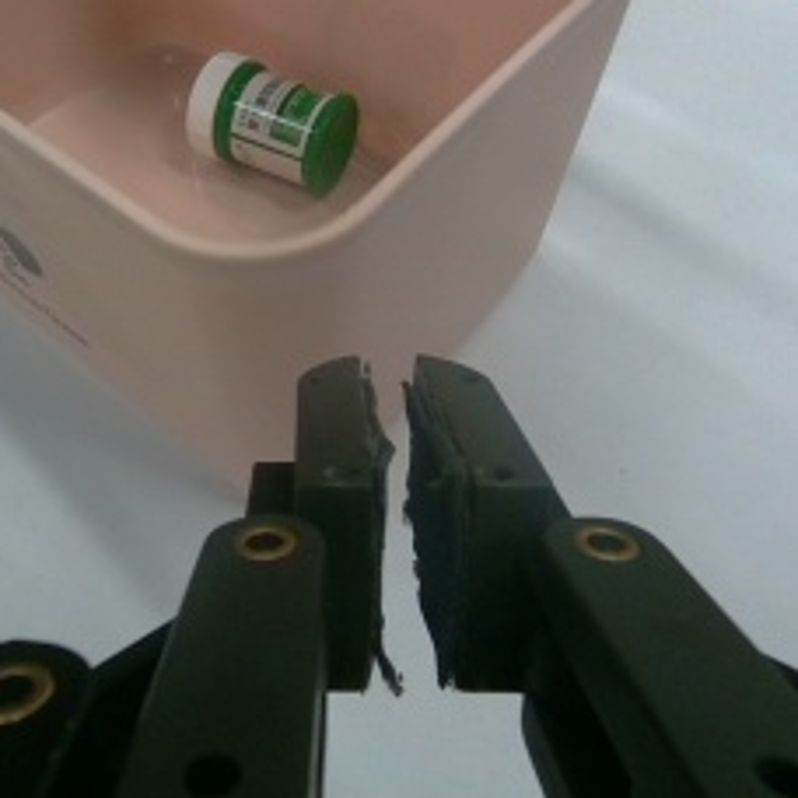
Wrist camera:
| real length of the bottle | 64 millimeters |
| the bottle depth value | 283 millimeters |
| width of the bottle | 33 millimeters |
